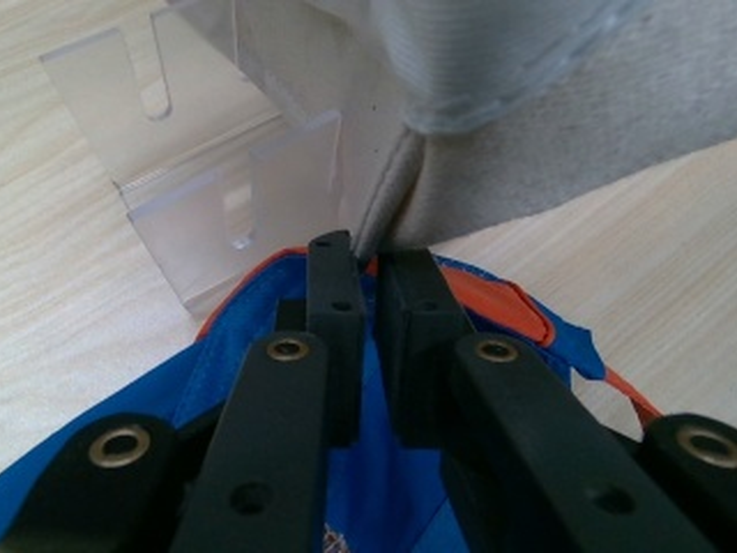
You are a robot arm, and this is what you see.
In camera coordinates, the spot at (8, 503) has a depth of four inches.
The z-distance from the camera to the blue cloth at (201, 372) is five inches.
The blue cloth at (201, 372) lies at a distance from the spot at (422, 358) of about three inches.
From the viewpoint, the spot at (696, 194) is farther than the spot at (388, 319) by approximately five inches.
